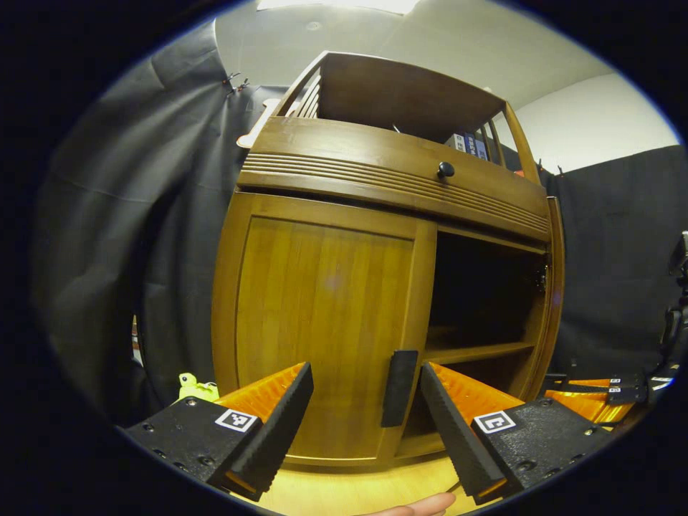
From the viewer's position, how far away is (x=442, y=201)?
28.1 cm

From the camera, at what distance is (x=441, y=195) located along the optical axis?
0.283m

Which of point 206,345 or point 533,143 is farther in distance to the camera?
point 533,143

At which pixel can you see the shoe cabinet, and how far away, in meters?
[370, 193], 0.272 meters

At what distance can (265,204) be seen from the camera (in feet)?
0.850

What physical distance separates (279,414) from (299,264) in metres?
0.194

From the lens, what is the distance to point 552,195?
77.1 cm

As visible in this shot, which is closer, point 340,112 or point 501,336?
point 501,336

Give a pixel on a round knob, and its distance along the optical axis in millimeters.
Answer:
(445,170), 275 millimeters

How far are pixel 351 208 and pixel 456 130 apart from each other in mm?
670

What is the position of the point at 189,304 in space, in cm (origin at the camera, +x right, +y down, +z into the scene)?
(-49.1, 15.9, 58.9)

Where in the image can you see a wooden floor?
(357, 486)

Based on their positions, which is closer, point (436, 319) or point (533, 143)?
point (436, 319)

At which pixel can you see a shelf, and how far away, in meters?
[478, 353], 0.278 meters

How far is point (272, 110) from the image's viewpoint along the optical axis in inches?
26.64

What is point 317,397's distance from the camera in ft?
0.797

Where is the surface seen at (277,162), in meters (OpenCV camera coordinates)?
(-0.089, -0.141, 0.267)

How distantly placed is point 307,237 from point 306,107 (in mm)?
493

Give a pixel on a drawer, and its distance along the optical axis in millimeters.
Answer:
(392,172), 282 millimeters

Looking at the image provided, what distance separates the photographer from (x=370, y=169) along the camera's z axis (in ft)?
0.916

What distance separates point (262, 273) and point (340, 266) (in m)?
0.091

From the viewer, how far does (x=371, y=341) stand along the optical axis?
260 mm
